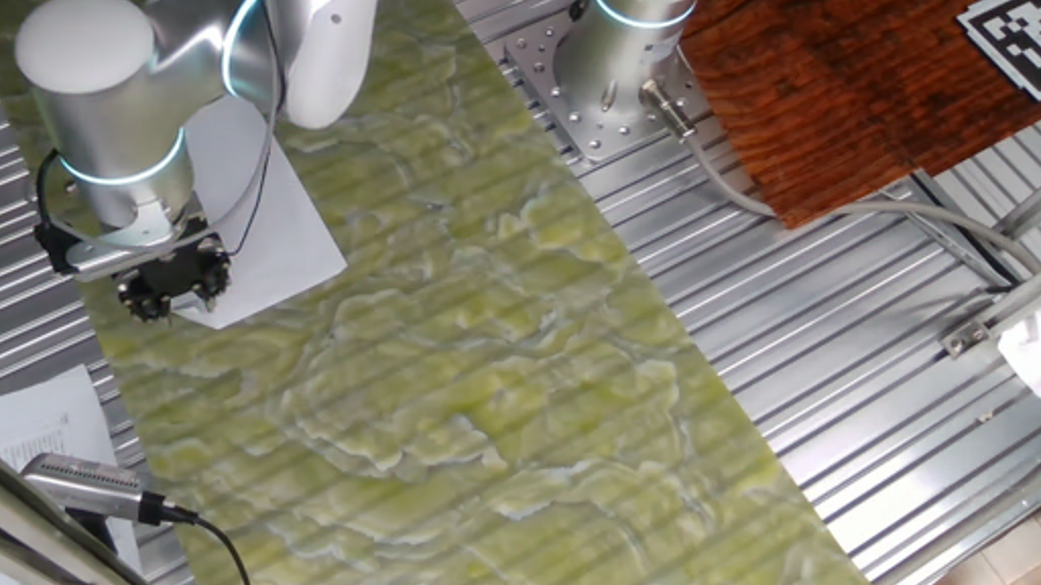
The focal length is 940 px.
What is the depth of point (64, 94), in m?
0.656
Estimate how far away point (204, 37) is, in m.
0.703
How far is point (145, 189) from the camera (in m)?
0.769
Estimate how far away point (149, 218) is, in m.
0.801
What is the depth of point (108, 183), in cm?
75.0
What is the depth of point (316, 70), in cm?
70.1
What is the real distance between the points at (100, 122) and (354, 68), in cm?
19.6
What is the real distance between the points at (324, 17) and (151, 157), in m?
0.180
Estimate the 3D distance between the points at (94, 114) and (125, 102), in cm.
2.3
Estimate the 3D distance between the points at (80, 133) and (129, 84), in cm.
5.8
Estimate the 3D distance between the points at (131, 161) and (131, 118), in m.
0.047
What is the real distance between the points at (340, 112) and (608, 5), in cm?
46.6
